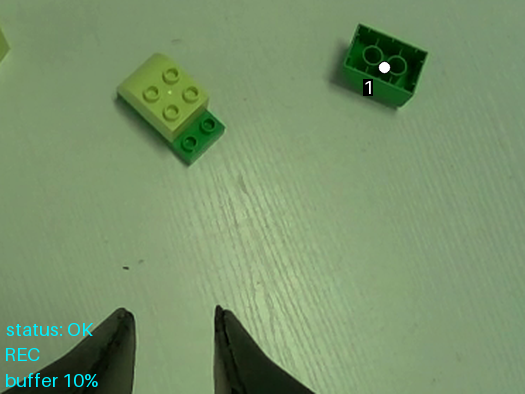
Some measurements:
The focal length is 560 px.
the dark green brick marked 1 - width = 4.8 cm
